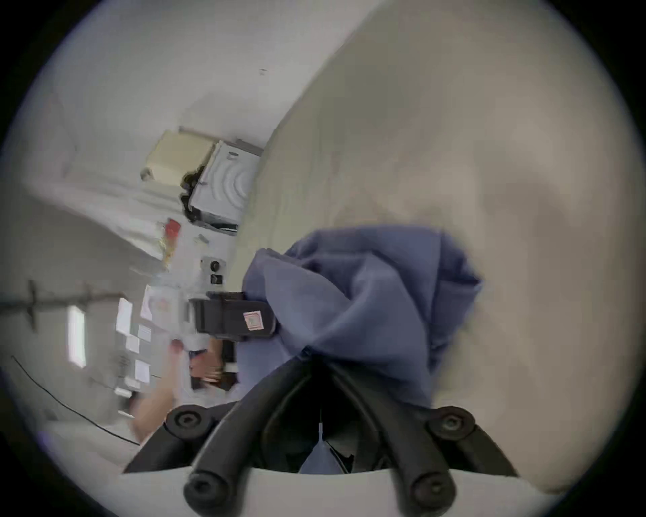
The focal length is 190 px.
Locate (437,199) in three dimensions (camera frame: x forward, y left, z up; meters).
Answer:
(0.102, -0.071, 0.037)

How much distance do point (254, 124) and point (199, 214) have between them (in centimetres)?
72.6

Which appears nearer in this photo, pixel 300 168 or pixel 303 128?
pixel 300 168

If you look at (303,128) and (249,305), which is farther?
(303,128)

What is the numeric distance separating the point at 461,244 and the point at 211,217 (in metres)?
1.27

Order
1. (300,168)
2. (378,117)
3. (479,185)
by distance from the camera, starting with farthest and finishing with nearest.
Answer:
(300,168) > (378,117) > (479,185)

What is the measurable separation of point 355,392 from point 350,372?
0.01 meters

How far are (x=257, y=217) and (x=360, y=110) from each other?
0.43 m

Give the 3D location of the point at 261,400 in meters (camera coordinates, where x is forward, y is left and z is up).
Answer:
(0.054, 0.022, -0.051)

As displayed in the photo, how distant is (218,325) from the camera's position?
0.17m

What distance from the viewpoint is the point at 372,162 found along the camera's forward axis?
6.24 inches

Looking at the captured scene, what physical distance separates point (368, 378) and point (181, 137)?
1708 mm

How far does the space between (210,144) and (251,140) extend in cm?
32.2

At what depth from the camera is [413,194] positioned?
0.12m

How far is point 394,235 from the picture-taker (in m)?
0.12

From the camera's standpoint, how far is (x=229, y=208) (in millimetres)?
1074

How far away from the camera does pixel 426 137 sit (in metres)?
0.11

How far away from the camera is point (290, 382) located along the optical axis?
0.07 meters

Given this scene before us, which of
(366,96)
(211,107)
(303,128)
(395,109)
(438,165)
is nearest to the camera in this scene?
(438,165)

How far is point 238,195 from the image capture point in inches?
43.88

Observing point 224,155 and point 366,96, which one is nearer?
point 366,96

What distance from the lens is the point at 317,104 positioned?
1.174ft

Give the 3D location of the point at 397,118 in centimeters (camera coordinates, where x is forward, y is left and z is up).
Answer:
(13.6, -6.8, 12.8)
